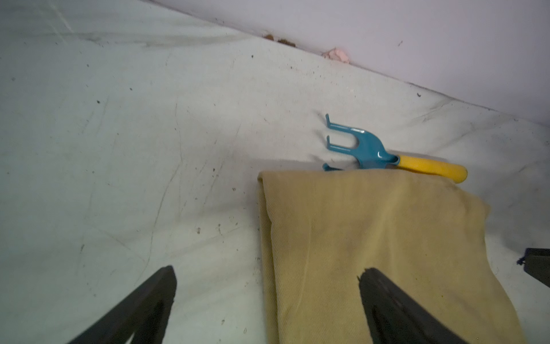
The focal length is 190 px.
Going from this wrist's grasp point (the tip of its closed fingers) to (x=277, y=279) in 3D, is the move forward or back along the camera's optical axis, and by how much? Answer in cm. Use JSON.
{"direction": "forward", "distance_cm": 7.2}

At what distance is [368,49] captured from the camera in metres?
0.326

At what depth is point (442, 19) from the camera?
0.902 feet

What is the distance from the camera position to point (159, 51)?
270 mm

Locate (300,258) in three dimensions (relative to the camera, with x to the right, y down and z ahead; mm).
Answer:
(26, 77, 179)

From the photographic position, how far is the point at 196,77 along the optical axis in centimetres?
26.6

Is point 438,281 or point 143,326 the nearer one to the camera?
point 143,326

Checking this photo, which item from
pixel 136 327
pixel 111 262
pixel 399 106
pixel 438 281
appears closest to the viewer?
pixel 136 327

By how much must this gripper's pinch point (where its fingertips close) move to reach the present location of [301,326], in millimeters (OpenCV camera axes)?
(24, 74, 67)

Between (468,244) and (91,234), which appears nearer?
(91,234)

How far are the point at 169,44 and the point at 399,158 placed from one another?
1.186 ft

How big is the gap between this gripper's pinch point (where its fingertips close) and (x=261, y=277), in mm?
111

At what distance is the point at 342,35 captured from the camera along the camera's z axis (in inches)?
12.45

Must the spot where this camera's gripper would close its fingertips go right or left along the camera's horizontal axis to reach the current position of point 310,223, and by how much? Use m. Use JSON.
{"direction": "right", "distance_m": 0.038}

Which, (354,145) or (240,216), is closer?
(240,216)

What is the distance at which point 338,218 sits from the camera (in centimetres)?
20.6

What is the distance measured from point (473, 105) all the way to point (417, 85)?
0.419ft

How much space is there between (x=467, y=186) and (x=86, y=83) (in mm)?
541

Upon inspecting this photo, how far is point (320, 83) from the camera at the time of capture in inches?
12.41

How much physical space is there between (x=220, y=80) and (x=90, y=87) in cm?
15.2

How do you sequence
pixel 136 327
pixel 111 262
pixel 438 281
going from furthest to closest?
pixel 438 281 → pixel 111 262 → pixel 136 327

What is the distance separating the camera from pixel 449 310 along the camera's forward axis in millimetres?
209

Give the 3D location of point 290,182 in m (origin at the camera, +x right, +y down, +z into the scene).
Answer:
(0.019, 0.013, 0.203)

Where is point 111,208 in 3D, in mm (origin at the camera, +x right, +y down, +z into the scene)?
(-157, 35, 187)

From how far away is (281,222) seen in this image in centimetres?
18.4

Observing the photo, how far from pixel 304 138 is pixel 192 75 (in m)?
0.176

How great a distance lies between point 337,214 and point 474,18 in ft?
1.075
